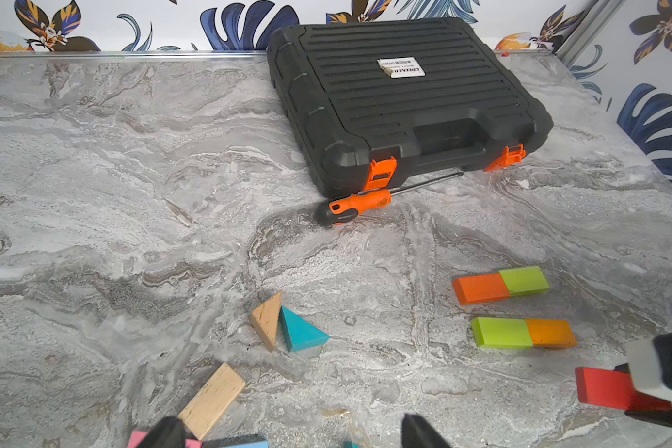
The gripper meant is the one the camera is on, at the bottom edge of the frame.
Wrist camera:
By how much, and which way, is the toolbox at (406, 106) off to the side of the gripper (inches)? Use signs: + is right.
6.0
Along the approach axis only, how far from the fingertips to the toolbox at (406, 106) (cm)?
41.7
